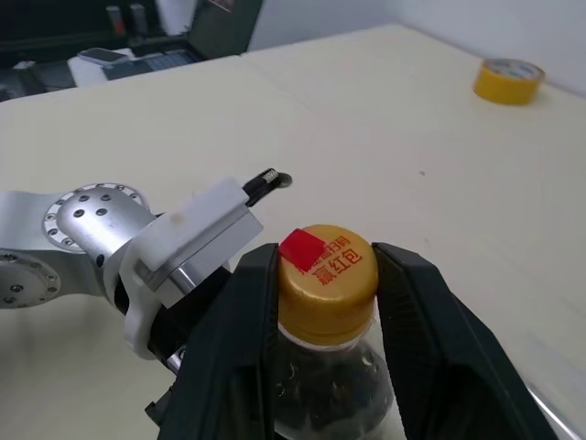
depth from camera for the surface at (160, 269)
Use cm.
Approximately 13.2 centimeters.
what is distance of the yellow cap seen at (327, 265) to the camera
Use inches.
Approximately 3.7 inches.
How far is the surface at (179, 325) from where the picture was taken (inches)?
Approximately 6.6 inches.
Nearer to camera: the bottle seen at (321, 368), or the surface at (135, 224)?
The bottle seen at (321, 368).
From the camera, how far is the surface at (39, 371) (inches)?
Approximately 10.0 inches.
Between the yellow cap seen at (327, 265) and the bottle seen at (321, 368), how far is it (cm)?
Approximately 4.2 centimeters.
